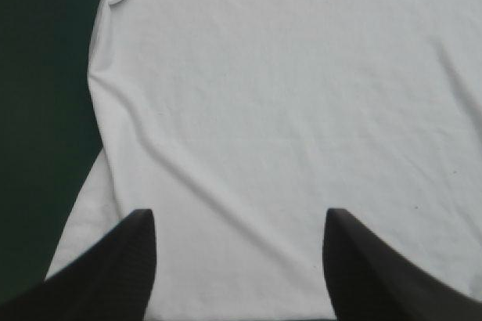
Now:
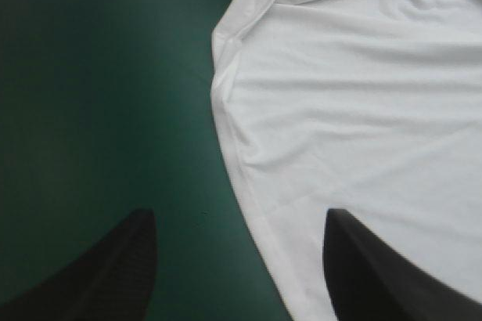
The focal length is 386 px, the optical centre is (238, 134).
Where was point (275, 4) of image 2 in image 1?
out of view
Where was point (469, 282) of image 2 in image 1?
[465, 245]
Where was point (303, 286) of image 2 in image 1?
[288, 246]
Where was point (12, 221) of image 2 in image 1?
out of view
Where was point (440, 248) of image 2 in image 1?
[437, 209]
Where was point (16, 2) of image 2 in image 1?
out of view
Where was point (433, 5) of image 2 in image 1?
out of view
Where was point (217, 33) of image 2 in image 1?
out of view
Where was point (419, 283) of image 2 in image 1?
on the gripper
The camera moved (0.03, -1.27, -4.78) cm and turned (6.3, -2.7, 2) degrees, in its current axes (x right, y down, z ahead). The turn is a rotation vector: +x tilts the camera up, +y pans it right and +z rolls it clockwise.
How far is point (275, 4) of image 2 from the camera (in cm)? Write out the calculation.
Match in image 1: out of view, so can't triangulate
Depth ≈ 51.5 cm
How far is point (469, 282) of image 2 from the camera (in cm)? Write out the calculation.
Match in image 1: (465, 245)
Lens distortion: small
Without the rotation = (465, 245) rotated by (-6.3, 2.7, -2) degrees = (505, 288)
Shift in x = 505 − 469 = 36 px
Pixels from centre = 505 − 238 = 267 px
Depth = (focal length × move right − pixels from centre × move ahead) / shift = (386 × 0.03 − 267 × (-4.78)) / 36 = (11.58 − (-1276.26)) / 36 = 1287.84 / 36 = 35.8 cm
